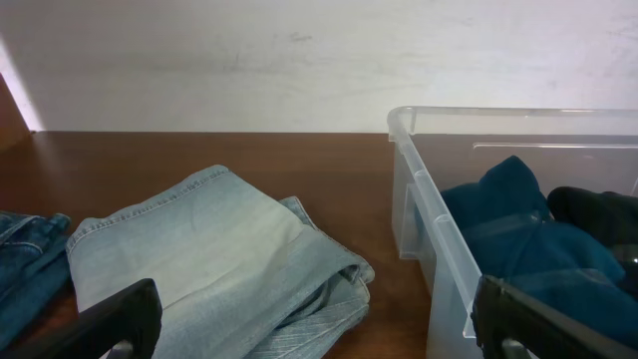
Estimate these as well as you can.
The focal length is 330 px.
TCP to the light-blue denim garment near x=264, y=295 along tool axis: 11.1 cm
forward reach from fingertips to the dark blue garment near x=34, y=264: 14.6 cm
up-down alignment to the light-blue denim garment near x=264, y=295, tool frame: 11.4 cm down
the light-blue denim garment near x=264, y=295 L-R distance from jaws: 4.2 cm left
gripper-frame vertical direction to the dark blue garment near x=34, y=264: down
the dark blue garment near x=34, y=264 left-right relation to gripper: left
